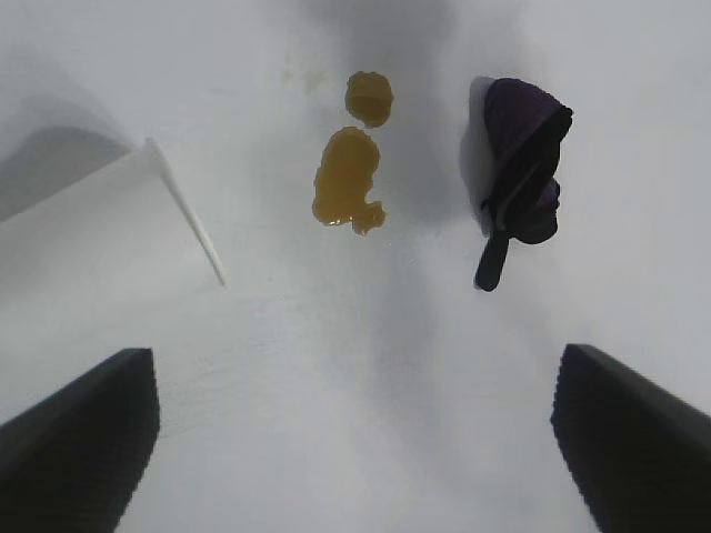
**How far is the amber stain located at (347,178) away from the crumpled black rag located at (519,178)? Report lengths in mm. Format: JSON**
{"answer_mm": 97}

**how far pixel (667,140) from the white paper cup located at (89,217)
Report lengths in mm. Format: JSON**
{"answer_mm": 387}

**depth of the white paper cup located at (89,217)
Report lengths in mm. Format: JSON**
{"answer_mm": 242}

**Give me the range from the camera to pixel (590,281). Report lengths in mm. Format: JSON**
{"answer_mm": 404}

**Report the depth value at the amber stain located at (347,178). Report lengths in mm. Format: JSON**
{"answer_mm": 300}

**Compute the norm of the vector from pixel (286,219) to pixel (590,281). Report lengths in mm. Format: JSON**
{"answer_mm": 234}

